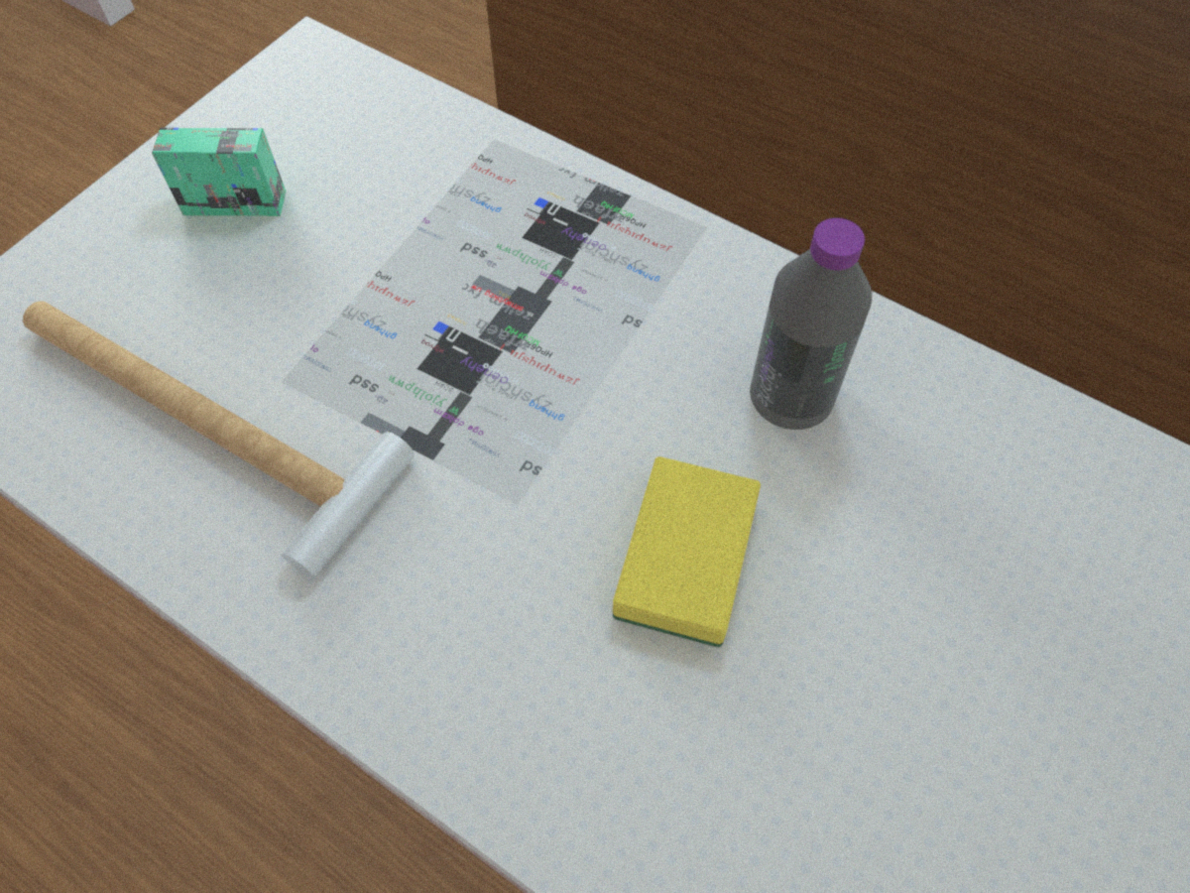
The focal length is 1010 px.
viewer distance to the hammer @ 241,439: 71 centimeters
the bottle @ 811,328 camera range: 64 centimeters
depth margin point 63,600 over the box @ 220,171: 66 centimeters
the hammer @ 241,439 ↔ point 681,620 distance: 33 centimeters
